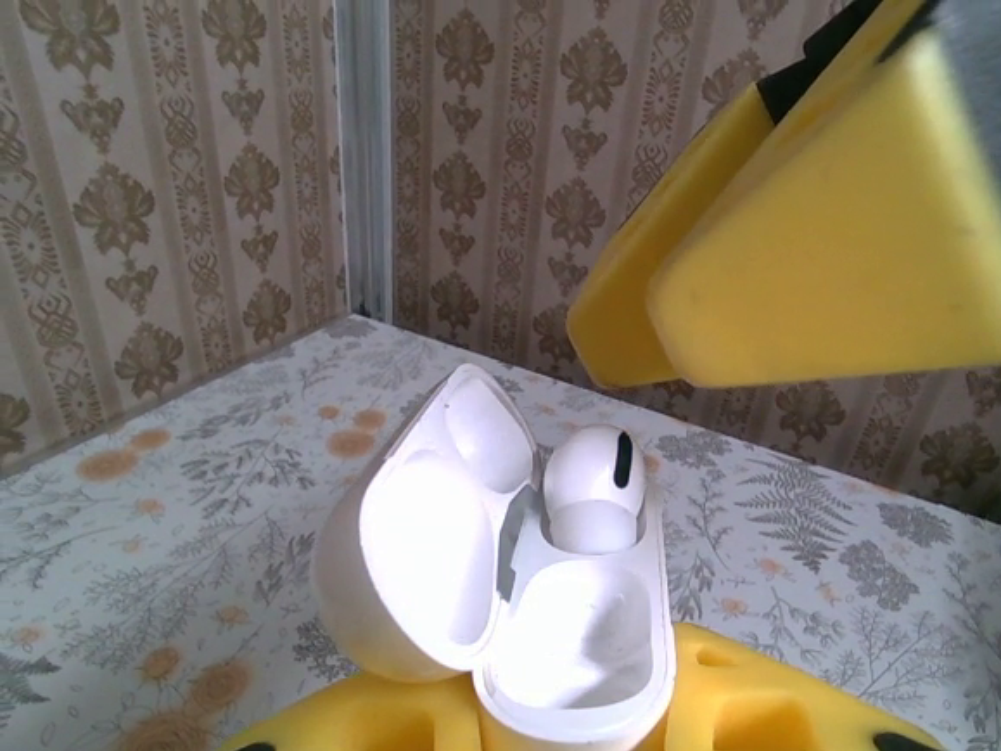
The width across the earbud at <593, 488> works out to 14 mm.
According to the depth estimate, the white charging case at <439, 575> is 70 mm from the camera.
